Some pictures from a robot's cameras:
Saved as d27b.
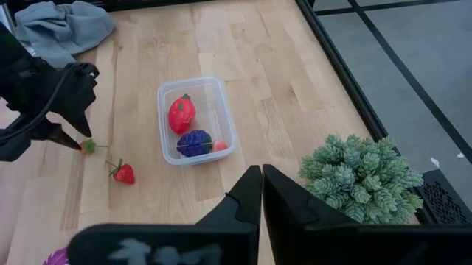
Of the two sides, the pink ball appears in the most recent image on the left.
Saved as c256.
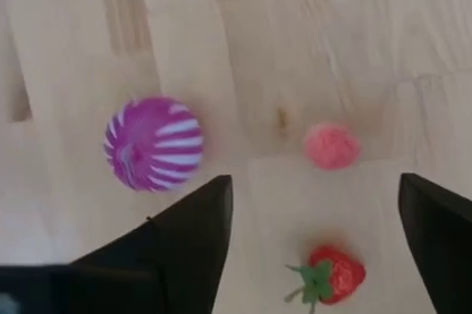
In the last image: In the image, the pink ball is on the right.
